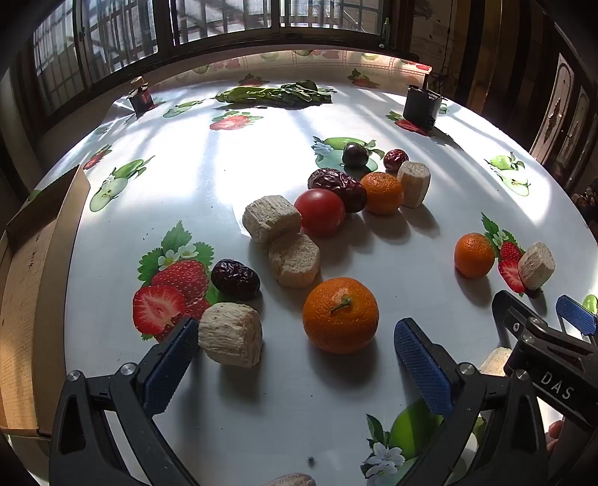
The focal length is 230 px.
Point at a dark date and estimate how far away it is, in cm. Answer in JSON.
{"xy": [235, 279], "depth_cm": 11.3}
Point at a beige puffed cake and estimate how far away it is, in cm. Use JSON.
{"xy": [231, 338], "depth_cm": 8.4}
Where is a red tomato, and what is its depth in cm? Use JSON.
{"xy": [320, 212], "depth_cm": 13.2}
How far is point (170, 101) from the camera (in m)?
0.412
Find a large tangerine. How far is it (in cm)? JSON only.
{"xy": [340, 315], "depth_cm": 8.9}
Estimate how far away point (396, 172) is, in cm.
19.1
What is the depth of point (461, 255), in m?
0.122
